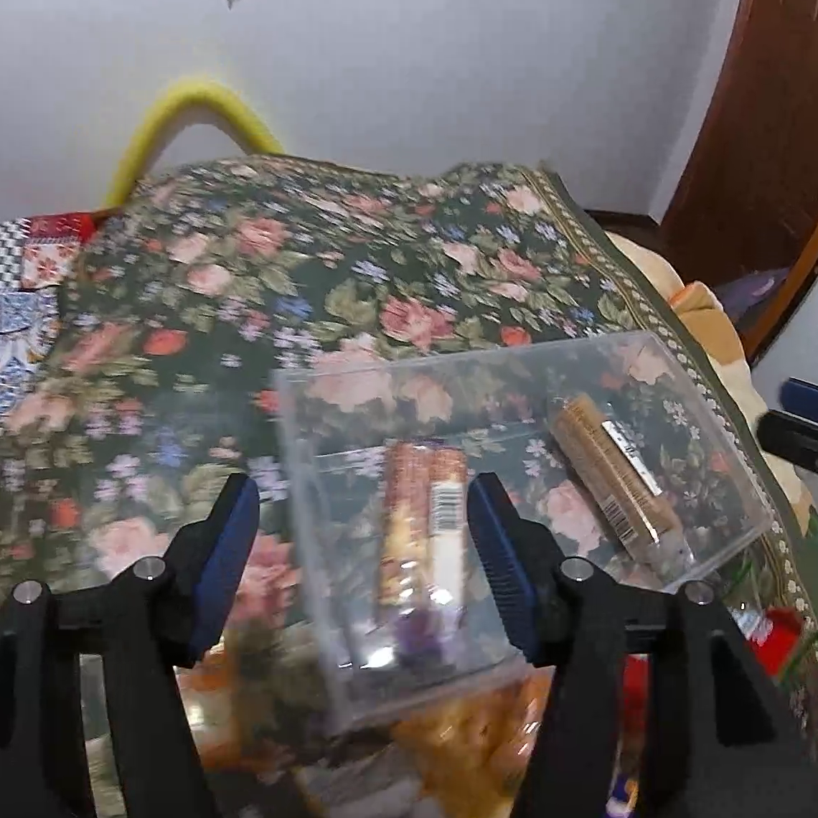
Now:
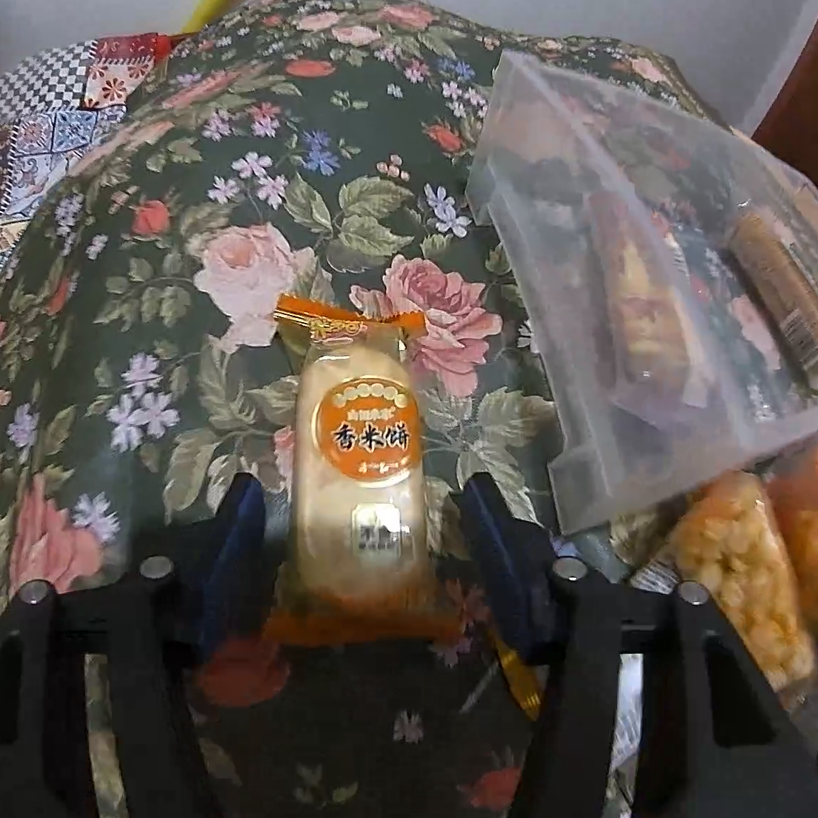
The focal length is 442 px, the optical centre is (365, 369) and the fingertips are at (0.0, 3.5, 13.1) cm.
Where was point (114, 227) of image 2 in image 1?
[44, 517]
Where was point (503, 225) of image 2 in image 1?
[299, 501]
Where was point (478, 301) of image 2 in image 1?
[287, 558]
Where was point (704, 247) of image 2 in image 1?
[527, 441]
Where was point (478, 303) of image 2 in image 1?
[286, 560]
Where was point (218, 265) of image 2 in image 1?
[110, 553]
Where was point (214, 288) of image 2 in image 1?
[111, 567]
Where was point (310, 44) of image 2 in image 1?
[172, 301]
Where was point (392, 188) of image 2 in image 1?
[222, 471]
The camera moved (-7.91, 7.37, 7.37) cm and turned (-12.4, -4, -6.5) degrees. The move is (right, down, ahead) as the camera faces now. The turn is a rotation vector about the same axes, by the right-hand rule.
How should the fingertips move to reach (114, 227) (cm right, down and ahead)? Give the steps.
In image 1: (44, 517)
Lens distortion: too large to triangulate
Depth by eye ~ 14.4 cm
Right of the camera ~ -9.7 cm
Down from the camera ~ -5.5 cm
Offset = (right, down, depth) - fingertips = (-9.7, -5.5, 14.4) - (0.0, 3.5, 13.1) = (-9.7, -9.0, 1.3) cm
Would the fingertips close on that exact spot? no
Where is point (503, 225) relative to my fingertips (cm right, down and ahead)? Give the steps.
In image 1: (299, 501)
Lens distortion: too large to triangulate
Depth by eye ~ 16.2 cm
Right of the camera ~ 5.4 cm
Down from the camera ~ -5.7 cm
Offset = (right, down, depth) - fingertips = (5.4, -5.7, 16.2) - (0.0, 3.5, 13.1) = (5.4, -9.2, 3.1) cm
Would the fingertips close on that exact spot? no
